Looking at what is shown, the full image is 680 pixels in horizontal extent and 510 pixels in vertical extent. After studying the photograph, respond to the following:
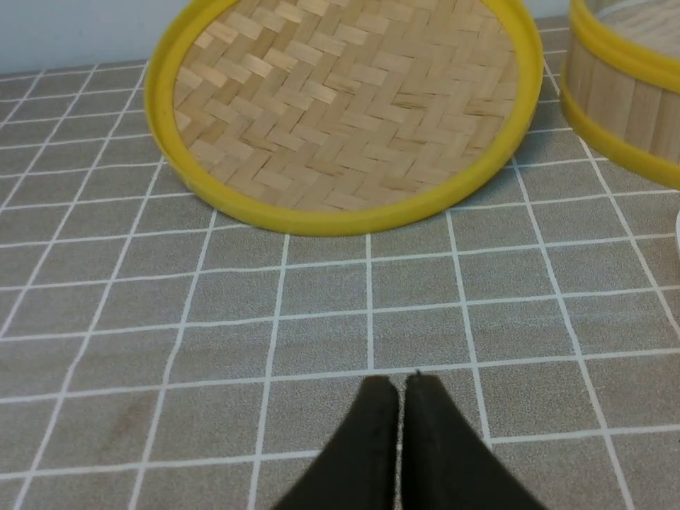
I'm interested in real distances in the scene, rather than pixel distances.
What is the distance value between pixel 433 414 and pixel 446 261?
0.25m

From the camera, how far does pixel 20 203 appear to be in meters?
0.43

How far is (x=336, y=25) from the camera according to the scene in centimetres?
48.0

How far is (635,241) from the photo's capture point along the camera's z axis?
33.4 cm

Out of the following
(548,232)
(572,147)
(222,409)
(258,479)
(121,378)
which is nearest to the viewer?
(258,479)

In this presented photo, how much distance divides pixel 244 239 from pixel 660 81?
0.25 metres

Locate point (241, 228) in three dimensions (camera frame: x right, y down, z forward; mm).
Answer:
(-58, -16, 385)

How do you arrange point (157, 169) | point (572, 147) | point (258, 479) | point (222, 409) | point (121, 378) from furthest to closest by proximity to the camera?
point (157, 169)
point (572, 147)
point (121, 378)
point (222, 409)
point (258, 479)

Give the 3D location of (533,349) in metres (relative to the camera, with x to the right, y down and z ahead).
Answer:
(0.089, 0.044, 0.289)

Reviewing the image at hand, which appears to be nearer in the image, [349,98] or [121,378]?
[121,378]

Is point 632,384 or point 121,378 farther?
point 121,378

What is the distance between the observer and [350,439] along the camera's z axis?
9.0 cm

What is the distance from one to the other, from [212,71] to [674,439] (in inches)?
14.49

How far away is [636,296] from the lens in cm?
30.5

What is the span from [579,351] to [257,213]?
19.4 cm

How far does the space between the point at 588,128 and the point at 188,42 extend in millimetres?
280

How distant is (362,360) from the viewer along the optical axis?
296 mm

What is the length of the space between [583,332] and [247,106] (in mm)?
271

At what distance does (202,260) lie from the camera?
367mm

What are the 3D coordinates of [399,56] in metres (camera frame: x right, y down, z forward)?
(0.043, -0.142, 0.459)

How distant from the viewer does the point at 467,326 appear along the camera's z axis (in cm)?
30.4

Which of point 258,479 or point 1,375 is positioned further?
point 1,375

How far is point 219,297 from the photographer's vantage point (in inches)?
13.49
